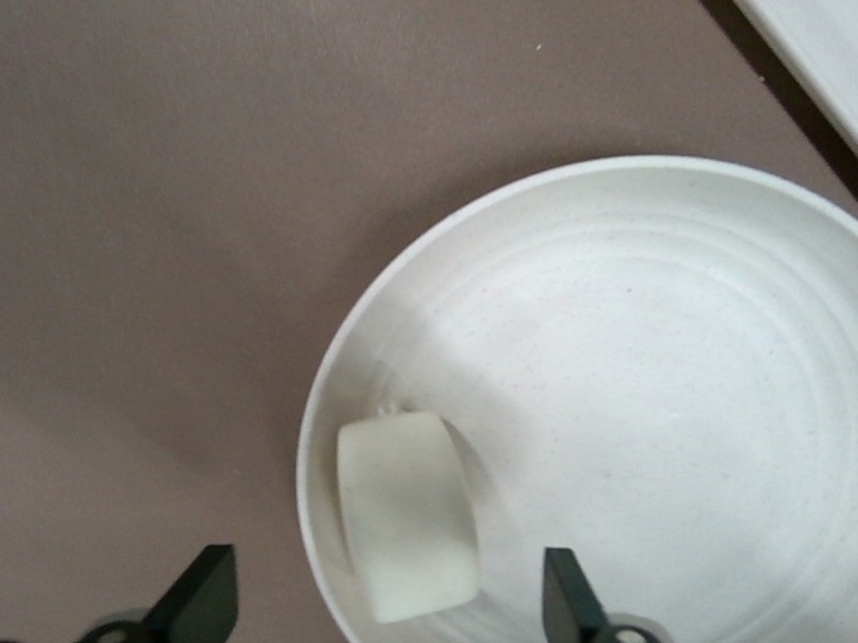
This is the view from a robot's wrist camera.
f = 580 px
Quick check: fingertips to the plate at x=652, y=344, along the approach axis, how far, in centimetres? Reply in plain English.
Still 2.5 centimeters.
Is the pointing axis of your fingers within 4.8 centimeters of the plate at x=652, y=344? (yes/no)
no
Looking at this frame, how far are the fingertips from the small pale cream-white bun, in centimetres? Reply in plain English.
2.5 centimeters.
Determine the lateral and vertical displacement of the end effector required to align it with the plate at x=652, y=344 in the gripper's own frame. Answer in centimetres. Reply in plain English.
Move 8.2 centimeters to the right and 6.7 centimeters up.
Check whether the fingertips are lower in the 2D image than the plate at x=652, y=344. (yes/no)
Yes.
